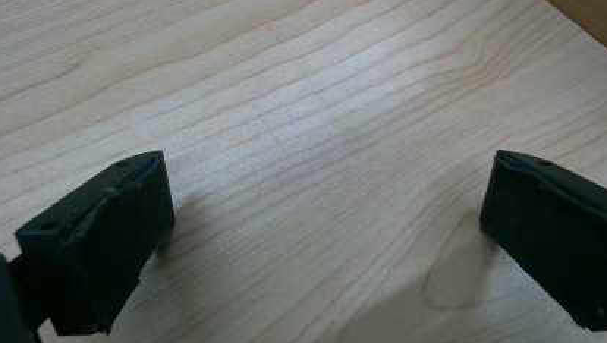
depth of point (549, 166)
Along the camera's viewing axis, point (549, 166) is 6.8 centimeters out.
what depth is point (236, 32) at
The range from the camera to point (236, 32) is 12.3 centimeters.
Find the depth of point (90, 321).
The z-distance from the camera to point (90, 321) is 6.0 centimeters.
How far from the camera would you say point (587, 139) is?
The z-distance from the camera to point (587, 139) is 10.6 centimeters.
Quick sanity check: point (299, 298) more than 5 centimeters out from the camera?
Yes.
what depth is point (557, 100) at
Point (557, 100) sits 11.2 centimeters from the camera.
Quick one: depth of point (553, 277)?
The image puts point (553, 277) at a depth of 6.3 centimeters.
